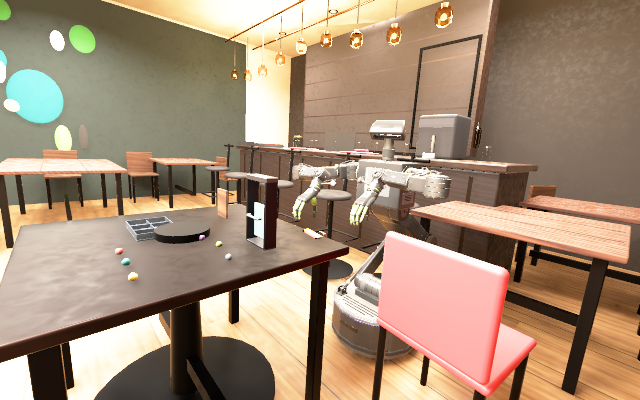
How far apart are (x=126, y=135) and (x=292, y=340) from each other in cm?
509.4

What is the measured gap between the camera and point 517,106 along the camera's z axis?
366.2 centimetres

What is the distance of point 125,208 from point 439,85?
4.882 metres

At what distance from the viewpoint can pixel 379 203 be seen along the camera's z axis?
59.43 inches

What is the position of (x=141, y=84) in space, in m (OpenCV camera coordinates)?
(-3.169, -2.050, 5.063)

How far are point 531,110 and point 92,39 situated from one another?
647.0cm

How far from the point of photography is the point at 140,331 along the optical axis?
1661 millimetres

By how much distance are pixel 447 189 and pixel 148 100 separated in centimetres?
574.8

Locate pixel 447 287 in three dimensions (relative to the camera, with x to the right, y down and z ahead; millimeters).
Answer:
(380, 261, 850)

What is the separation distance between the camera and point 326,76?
16.573ft

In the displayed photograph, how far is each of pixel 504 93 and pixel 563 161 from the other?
3.661 feet

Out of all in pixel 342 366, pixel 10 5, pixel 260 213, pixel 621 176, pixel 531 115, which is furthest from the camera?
pixel 10 5

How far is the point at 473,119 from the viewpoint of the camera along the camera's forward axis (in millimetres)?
3343

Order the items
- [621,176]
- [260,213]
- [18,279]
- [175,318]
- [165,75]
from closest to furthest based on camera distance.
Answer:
[18,279], [260,213], [175,318], [621,176], [165,75]

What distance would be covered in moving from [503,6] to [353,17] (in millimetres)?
2163

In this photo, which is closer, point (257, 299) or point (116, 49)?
point (257, 299)

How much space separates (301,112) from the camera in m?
6.849

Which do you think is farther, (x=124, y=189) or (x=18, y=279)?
(x=124, y=189)

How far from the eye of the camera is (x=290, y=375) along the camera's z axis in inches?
55.33

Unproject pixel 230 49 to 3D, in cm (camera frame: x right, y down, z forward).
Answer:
(-188.1, -316.3, 599.5)

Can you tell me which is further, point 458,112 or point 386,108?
point 386,108

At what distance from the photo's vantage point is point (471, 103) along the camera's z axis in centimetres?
332.6

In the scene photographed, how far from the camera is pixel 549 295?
238.5 cm
